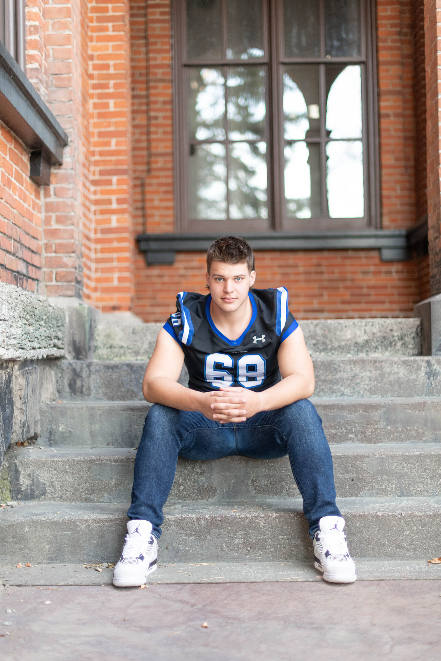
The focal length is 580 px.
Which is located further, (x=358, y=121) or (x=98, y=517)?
(x=358, y=121)

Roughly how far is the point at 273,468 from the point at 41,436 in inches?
45.4

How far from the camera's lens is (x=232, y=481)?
8.04 feet

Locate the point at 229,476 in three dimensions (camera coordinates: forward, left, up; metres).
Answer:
(2.45, -0.04, -0.62)

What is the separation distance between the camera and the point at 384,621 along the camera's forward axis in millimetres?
1700

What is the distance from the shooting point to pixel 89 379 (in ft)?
10.2

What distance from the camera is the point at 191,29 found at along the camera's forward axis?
5.45 m

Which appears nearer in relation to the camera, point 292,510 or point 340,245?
point 292,510

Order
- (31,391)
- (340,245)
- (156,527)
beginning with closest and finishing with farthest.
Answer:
1. (156,527)
2. (31,391)
3. (340,245)

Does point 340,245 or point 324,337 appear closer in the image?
point 324,337

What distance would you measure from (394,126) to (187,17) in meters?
2.20

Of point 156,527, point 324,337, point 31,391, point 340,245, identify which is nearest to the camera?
point 156,527

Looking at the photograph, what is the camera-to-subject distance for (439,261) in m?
3.54

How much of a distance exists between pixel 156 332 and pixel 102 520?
158 centimetres

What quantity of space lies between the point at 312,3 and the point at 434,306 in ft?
11.9

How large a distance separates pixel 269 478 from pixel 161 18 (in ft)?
15.2

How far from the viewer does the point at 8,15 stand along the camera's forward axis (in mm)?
3055

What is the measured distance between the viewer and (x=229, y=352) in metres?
2.41

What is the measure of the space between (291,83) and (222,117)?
73 centimetres

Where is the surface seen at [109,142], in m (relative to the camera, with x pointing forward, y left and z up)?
(4.10, 0.78, 1.33)

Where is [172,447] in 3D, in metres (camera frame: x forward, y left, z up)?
(2.20, 0.18, -0.44)

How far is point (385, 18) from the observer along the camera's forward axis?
5.34 metres

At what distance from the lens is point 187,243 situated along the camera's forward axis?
535cm
